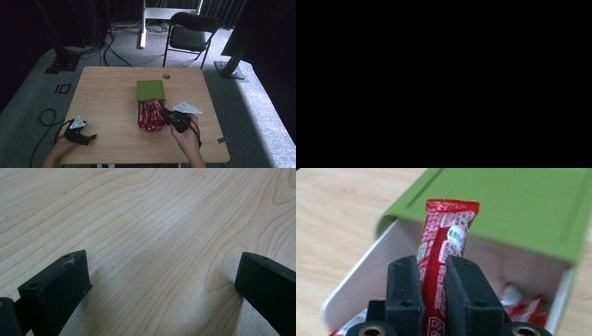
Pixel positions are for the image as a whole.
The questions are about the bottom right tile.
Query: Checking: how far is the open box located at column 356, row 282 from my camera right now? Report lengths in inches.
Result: The distance from the camera to the open box located at column 356, row 282 is 8.9 inches.
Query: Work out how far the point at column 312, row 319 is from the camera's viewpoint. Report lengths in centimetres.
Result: Relative to the camera, the point at column 312, row 319 sits at a depth of 33.0 centimetres.
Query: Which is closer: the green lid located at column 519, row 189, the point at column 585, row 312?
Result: Of the green lid located at column 519, row 189 and the point at column 585, row 312, the camera is closer to the green lid located at column 519, row 189.
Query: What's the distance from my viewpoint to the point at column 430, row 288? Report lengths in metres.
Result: The point at column 430, row 288 lies at roughly 0.105 metres from the camera.
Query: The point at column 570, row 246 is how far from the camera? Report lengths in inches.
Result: The camera is separated from the point at column 570, row 246 by 8.3 inches.
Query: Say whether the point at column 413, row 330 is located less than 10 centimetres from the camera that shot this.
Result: Yep
